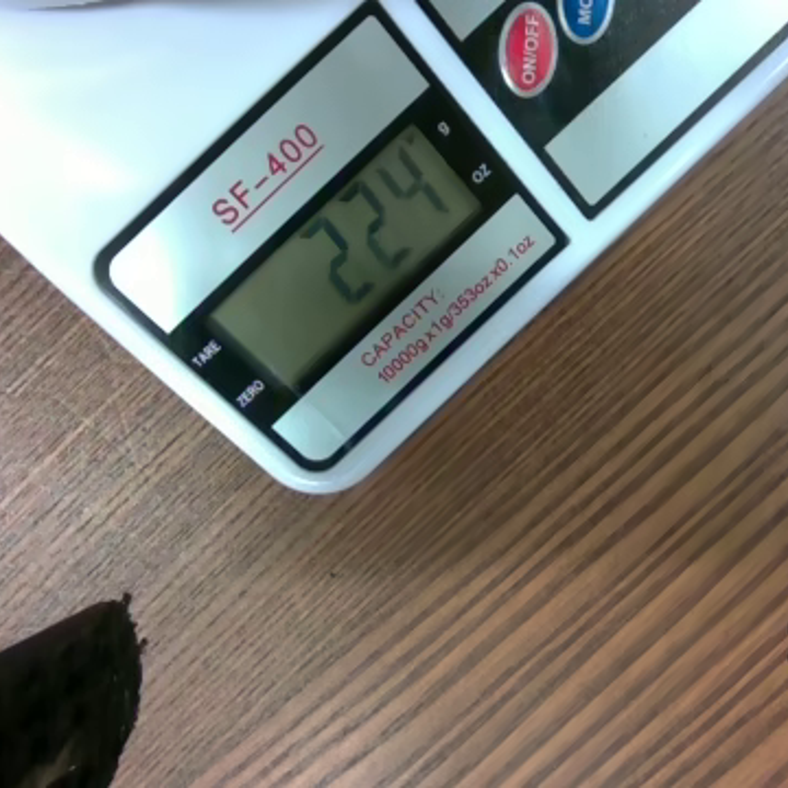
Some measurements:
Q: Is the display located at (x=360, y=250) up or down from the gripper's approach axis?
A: up
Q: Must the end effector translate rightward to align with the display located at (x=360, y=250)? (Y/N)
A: N
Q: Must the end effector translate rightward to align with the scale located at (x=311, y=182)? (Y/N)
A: N
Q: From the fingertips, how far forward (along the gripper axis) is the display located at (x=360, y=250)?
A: around 5.7 cm
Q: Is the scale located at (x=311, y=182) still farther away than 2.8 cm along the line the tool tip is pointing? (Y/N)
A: Y
